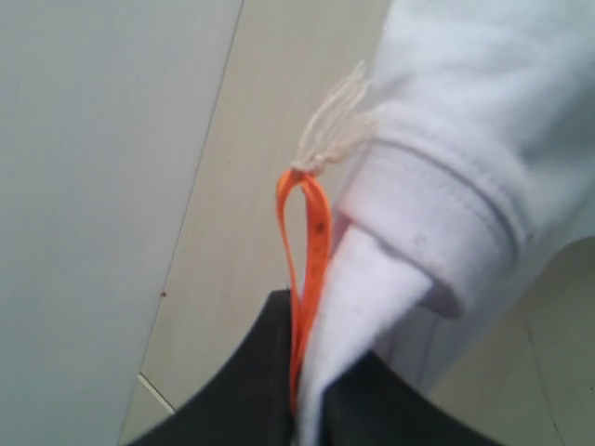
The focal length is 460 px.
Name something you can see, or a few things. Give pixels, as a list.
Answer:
- collar fabric (437, 224)
- orange neck tag (311, 252)

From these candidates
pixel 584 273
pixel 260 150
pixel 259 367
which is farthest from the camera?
pixel 260 150

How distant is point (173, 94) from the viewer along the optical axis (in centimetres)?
48.1

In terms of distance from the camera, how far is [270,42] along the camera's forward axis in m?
0.483

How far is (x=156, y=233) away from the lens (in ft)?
1.783

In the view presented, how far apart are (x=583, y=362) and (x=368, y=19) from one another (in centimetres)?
32.1

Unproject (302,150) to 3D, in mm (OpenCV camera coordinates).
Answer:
(7, -52, 454)

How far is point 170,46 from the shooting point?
455mm

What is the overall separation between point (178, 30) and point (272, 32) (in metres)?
0.096

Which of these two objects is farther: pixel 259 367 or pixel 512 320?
pixel 512 320

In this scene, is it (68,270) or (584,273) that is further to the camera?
(68,270)

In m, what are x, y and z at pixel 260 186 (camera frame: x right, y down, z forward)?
(-0.038, -0.017, 0.493)

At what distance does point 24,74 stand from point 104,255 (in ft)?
0.684

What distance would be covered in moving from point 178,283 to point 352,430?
54.2 cm

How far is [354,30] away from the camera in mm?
423

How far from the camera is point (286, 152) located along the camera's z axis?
0.472 metres

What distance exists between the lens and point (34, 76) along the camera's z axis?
36.2cm

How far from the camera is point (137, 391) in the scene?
62.5cm
